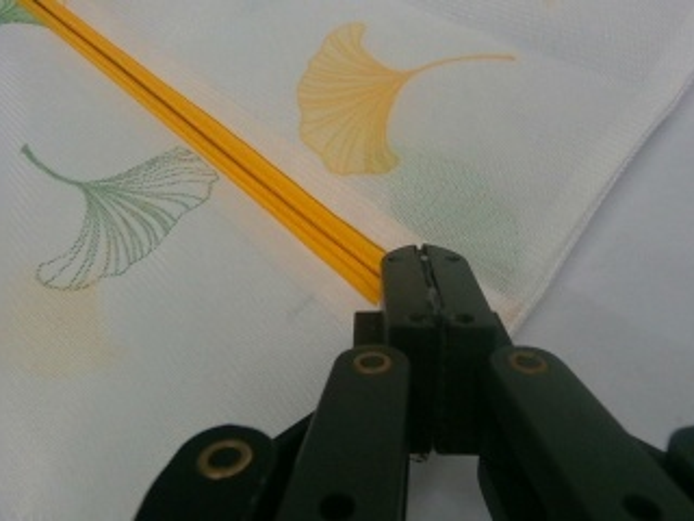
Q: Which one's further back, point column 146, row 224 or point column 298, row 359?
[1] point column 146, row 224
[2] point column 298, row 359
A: [1] point column 146, row 224
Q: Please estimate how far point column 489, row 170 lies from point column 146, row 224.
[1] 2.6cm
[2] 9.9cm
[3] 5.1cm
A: [2] 9.9cm
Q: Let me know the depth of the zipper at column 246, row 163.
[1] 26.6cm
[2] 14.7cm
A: [2] 14.7cm
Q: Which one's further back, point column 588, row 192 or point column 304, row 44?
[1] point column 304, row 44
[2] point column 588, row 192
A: [1] point column 304, row 44
